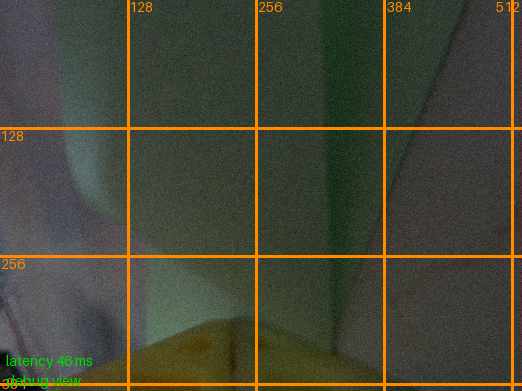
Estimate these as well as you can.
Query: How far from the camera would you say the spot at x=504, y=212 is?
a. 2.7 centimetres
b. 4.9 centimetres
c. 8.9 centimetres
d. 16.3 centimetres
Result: b
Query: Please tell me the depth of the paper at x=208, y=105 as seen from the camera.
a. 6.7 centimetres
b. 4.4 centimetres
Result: a
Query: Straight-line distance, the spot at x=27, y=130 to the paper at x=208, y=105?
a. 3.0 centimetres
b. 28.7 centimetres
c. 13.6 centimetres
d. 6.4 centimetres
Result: c
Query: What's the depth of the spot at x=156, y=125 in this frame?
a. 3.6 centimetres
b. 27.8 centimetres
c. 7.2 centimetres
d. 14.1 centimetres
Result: c
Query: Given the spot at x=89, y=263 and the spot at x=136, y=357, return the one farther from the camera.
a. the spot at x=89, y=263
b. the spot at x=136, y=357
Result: a
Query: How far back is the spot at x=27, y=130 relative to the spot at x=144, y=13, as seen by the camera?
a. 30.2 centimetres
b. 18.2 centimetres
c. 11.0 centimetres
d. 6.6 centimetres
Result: c
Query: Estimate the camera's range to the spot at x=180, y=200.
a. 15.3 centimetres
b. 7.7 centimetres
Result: b
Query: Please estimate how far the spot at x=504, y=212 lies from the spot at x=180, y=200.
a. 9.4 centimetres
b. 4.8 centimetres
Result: b
